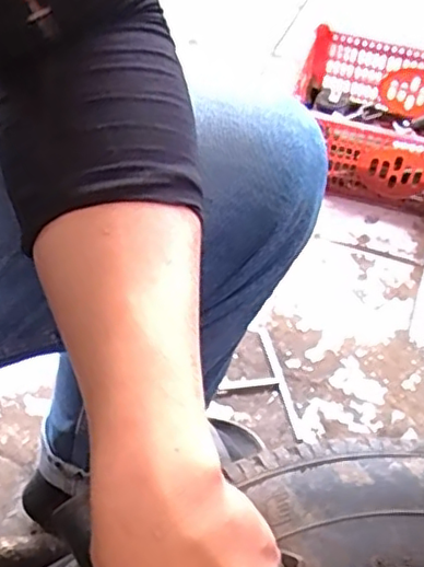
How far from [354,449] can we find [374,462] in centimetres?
2.2

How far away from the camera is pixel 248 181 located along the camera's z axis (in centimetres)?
40.1

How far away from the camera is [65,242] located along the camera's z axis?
1.048 feet

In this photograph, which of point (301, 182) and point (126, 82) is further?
point (301, 182)

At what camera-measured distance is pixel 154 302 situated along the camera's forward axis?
0.310 metres

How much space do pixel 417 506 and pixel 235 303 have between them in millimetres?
281

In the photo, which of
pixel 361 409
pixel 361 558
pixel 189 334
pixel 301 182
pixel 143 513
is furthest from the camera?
pixel 361 409

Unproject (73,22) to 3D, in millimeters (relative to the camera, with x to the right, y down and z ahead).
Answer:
(-61, -113, 319)

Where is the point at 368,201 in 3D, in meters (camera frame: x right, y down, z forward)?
(0.258, -0.129, 1.135)

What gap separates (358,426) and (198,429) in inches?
23.97

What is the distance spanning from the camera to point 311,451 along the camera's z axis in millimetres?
623

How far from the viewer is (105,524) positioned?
11.07 inches

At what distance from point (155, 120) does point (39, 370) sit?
59.3 centimetres

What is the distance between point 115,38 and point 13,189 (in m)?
0.087

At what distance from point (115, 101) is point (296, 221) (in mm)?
156

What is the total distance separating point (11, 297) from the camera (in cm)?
40.9

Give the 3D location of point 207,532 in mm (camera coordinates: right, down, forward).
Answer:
(-2, 110, 283)

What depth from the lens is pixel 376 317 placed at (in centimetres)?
98.0

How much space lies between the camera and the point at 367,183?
1127 mm

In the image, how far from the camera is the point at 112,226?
1.022 feet

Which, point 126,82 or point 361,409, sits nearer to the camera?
point 126,82

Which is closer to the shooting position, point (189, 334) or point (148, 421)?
point (148, 421)

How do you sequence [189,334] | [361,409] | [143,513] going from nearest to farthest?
1. [143,513]
2. [189,334]
3. [361,409]
